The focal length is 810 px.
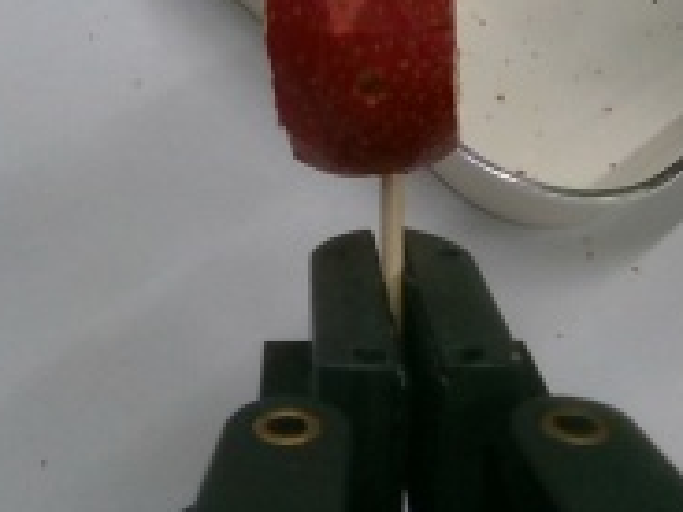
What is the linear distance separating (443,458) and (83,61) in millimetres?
135

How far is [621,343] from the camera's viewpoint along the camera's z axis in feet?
0.504

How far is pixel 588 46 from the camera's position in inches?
7.71

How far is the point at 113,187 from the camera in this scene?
158 mm

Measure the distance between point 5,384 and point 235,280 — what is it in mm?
44

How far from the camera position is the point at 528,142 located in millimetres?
175

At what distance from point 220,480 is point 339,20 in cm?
4.2

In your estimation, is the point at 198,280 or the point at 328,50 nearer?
the point at 328,50

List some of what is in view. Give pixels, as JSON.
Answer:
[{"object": "skewer", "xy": [395, 205]}]

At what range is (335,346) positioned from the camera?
0.258 feet

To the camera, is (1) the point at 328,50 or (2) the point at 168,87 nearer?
(1) the point at 328,50

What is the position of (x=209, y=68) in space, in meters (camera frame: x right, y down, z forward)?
(-0.030, -0.042, 0.179)

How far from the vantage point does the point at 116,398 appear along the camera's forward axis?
13.4cm

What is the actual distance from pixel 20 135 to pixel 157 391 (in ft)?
0.212

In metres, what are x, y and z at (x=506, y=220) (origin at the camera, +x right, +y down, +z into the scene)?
(0.033, -0.007, 0.166)

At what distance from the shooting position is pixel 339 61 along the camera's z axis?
0.247ft

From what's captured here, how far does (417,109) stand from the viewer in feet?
0.256

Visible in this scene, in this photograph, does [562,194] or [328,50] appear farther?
[562,194]
